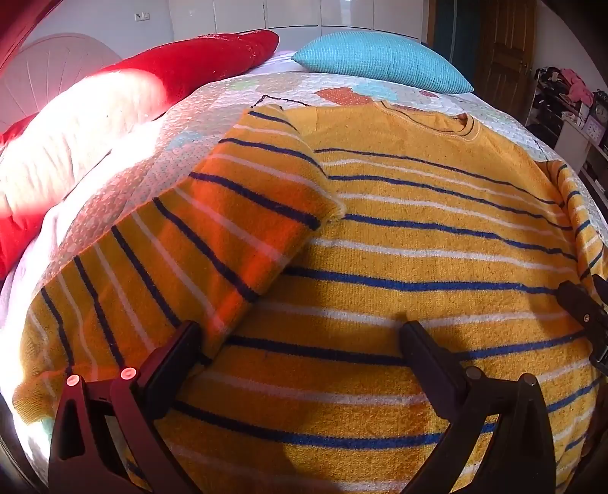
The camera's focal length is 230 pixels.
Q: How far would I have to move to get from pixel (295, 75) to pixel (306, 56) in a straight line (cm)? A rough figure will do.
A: 6
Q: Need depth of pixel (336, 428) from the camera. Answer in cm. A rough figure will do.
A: 7
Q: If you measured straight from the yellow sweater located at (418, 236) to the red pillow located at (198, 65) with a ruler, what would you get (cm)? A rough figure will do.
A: 58
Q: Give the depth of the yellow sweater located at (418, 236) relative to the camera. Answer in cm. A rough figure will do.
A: 13
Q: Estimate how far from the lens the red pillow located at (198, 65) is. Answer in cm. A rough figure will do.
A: 37
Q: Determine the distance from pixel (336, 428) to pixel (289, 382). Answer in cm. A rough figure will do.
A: 3
